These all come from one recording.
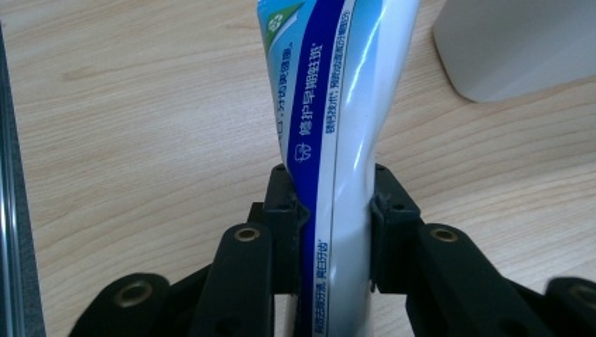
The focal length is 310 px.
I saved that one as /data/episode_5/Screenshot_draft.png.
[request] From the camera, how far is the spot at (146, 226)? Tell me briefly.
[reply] Around 7.4 in.
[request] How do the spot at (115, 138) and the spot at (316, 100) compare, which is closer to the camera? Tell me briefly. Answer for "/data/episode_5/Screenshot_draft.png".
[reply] the spot at (316, 100)
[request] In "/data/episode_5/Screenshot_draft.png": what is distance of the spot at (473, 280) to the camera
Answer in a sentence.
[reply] It's 2.3 in away.
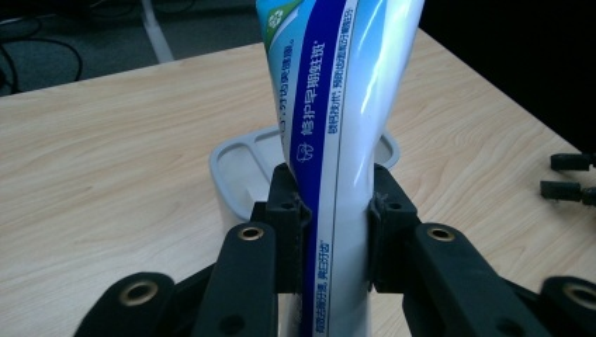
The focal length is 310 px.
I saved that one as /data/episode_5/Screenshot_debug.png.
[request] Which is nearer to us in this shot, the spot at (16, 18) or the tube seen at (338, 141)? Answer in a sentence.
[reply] I'd say the tube seen at (338, 141).
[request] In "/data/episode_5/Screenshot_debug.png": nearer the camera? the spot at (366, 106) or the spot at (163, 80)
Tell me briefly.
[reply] Looks like the spot at (366, 106).
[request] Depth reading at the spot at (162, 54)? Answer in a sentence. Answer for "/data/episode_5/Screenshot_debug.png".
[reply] The camera is 55.5 in from the spot at (162, 54).
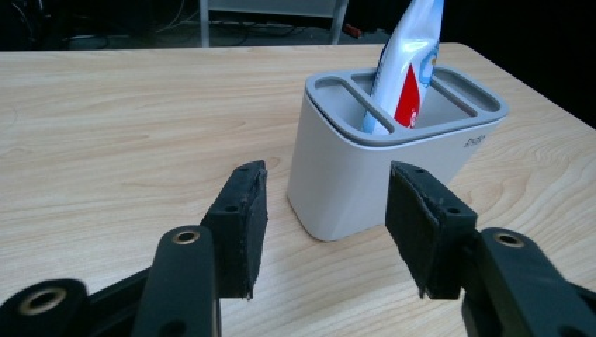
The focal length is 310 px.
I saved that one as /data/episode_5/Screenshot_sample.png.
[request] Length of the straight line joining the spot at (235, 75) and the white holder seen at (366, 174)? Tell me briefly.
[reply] ~10.9 in
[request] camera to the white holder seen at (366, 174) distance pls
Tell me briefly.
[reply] Somewhere near 7.4 in.
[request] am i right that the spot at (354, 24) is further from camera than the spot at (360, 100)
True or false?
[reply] True.
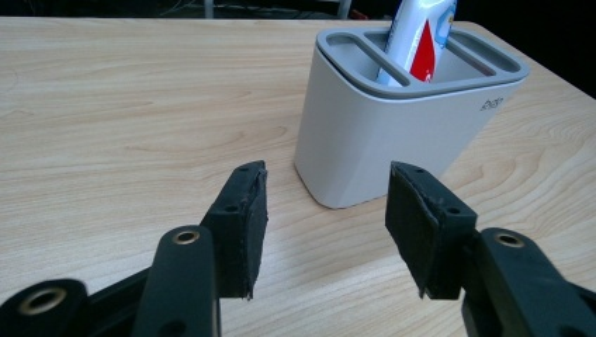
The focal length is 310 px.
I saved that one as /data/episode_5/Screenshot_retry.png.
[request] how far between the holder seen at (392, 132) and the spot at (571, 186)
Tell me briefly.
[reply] Looks like 10.6 in.
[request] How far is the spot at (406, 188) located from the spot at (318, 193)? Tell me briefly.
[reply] Estimated: 5.9 in.
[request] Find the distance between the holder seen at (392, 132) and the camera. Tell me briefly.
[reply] 7.3 in, roughly.
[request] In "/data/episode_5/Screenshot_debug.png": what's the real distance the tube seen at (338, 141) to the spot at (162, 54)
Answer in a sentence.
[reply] It comes to 61.7 in.
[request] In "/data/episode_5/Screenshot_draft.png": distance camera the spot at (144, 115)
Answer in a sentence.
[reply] It's 7.9 in away.
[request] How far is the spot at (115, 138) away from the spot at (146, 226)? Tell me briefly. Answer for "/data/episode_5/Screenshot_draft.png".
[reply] Estimated: 2.5 in.
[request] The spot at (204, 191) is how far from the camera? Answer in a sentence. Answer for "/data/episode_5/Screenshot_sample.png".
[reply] I'd say 10.4 in.
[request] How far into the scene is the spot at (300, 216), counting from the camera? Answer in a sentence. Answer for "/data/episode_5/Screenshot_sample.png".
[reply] It's about 10.0 in away.
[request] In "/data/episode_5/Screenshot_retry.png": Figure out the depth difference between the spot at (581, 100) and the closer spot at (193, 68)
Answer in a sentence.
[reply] That's about 4.8 in.
